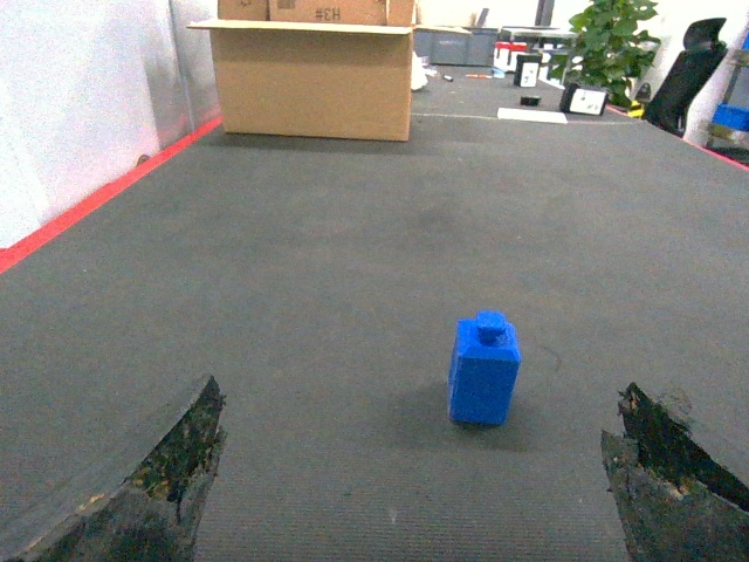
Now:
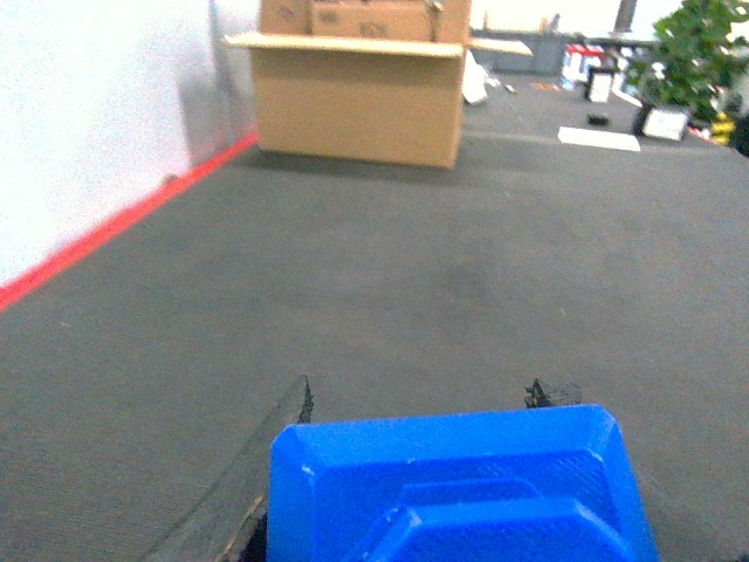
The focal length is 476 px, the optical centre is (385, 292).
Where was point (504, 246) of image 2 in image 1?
[464, 196]
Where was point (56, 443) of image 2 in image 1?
[110, 349]
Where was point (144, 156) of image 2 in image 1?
[119, 133]
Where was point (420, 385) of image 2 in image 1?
[413, 291]
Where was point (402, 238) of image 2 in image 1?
[373, 194]
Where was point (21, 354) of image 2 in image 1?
[50, 293]
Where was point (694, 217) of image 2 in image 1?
[618, 170]
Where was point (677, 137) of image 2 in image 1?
[597, 112]
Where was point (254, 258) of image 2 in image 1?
[244, 214]
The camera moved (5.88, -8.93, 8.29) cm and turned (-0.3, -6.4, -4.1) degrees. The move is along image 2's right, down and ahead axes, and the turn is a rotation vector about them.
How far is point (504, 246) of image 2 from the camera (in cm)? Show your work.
Same point in image 1: (464, 196)
Lens distortion: small
With the camera's turn undone = (464, 196) rotated by (0.3, 6.4, 4.1) degrees = (527, 199)
Parallax in y = 199 - 246 = -47 px
Pixels from centre = 199 - 292 = -93 px
Depth = (focal length * move down - pixels from centre * move ahead) / parallax = (476 * (-8.93) - (-93) * 8.29) / (-47) = (-4250.68 - (-770.97)) / (-47) = -3479.71 / (-47) = 74.0 cm
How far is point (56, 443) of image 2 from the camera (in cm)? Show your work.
Same point in image 1: (110, 349)
Lens distortion: small
With the camera's turn undone = (110, 349) rotated by (0.3, 6.4, 4.1) degrees = (174, 327)
Parallax in x = 174 - 56 = 118 px
Pixels from centre = 174 - 385 = -211 px
Depth = (focal length * move right - pixels from centre * move ahead) / parallax = (476 * 5.88 - (-211) * 8.29) / 118 = (2798.88 - (-1749.19)) / 118 = 4548.07 / 118 = 38.5 cm
